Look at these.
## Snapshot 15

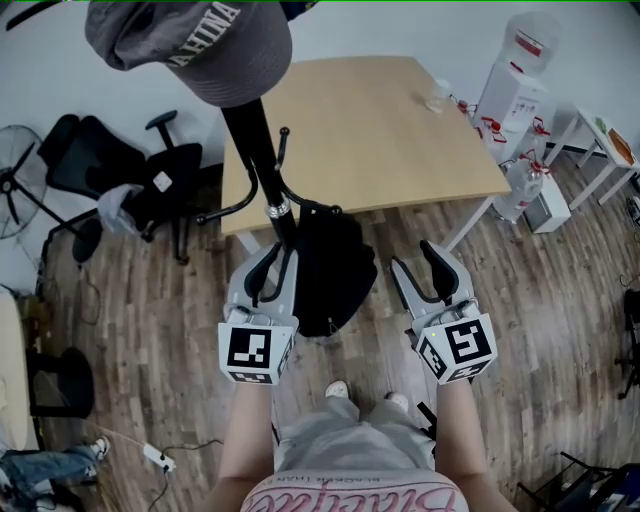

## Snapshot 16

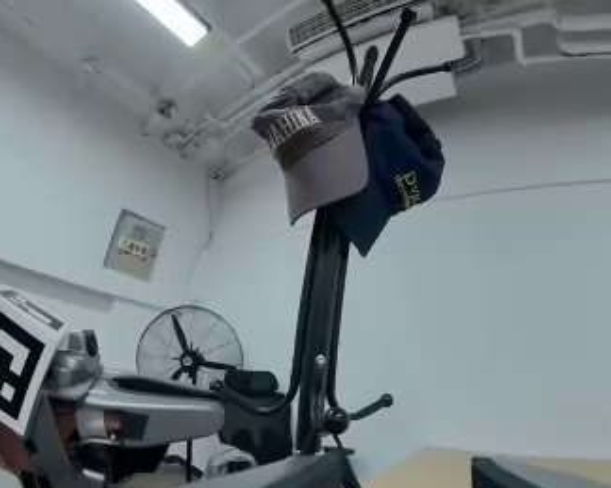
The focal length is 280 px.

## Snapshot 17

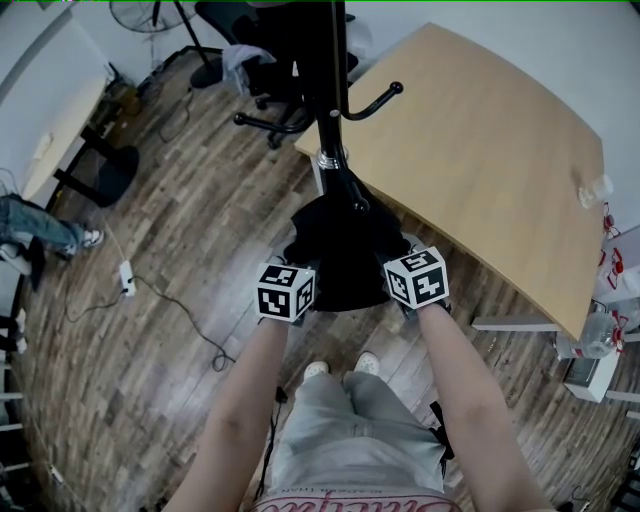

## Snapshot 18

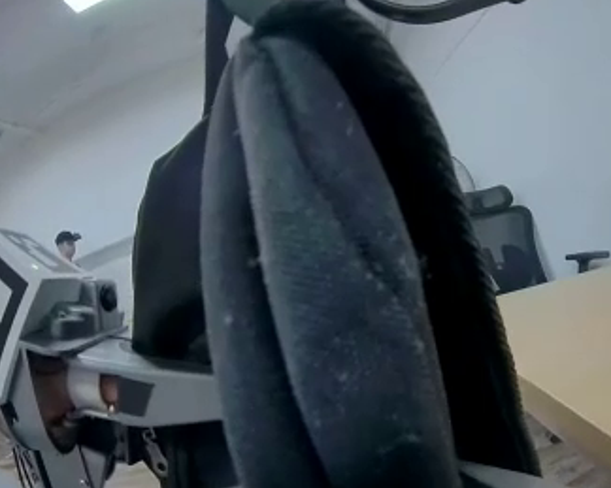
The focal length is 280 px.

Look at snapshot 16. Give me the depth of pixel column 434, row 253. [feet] approx. 4.6 feet
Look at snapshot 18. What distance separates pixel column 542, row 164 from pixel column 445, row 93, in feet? approx. 3.7 feet
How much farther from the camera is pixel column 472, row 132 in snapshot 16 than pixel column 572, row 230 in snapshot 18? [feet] 2.1 feet
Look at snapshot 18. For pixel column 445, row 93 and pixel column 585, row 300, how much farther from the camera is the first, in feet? approx. 5.5 feet
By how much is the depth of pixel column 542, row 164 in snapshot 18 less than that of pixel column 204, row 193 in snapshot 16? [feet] 6.9 feet
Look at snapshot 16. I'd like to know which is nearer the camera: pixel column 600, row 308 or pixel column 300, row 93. pixel column 300, row 93
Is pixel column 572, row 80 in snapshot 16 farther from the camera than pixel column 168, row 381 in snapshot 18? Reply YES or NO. YES
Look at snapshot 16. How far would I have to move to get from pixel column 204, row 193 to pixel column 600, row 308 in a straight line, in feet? approx. 11.1 feet
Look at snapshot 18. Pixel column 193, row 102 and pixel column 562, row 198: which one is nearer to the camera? pixel column 562, row 198
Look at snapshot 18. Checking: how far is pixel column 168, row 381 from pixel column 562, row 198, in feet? approx. 4.9 feet
